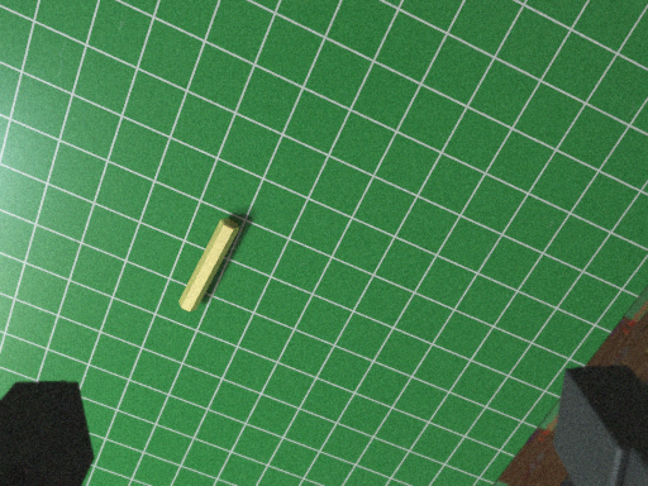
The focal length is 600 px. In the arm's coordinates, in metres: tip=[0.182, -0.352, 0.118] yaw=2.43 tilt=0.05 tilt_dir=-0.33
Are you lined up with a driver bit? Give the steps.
Driver bit: pixel (209, 263)
Where the gripper would land: (333, 187)
Error right in the image ≈ -0.050 m
Error up in the image ≈ -0.029 m
Image right, in the arm's axes = (cos(yaw), sin(yaw)) = (cos(2.43), sin(2.43)) = (-0.757, 0.653)
Image up, in the arm's axes = (-sin(yaw), cos(yaw)) = (-0.653, -0.757)
Move = error right * image right + error up * image up = -0.050 * (-0.757, 0.653) + (-0.029) * (-0.653, -0.757) = (0.057, -0.011) m
Goal = tip + move = (0.182, -0.352) + (0.057, -0.011) = (0.239, -0.363) m
Distance to move = sqrt(0.057^2 + (-0.011)^2) = 0.058 m
Lined up (within 0.02 m)? 0.058 >= 0.02, so no
